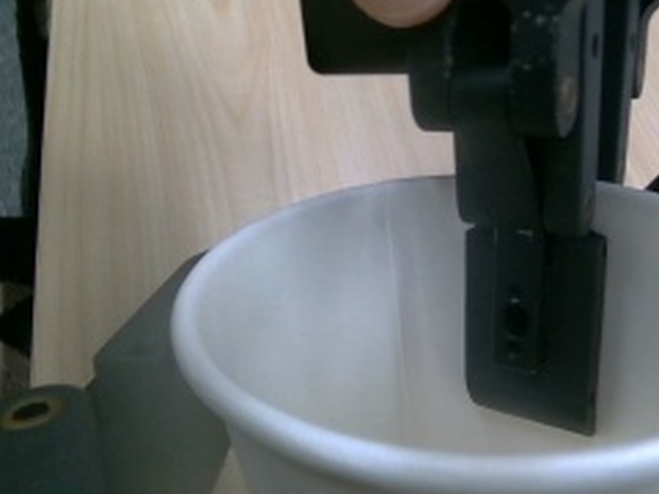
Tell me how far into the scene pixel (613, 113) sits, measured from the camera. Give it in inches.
4.3 in

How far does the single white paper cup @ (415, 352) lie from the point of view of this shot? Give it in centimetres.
9.8 cm

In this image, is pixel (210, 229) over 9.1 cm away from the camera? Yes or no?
yes

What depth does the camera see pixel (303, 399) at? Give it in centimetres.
9.0 cm

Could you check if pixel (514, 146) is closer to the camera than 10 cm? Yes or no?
yes

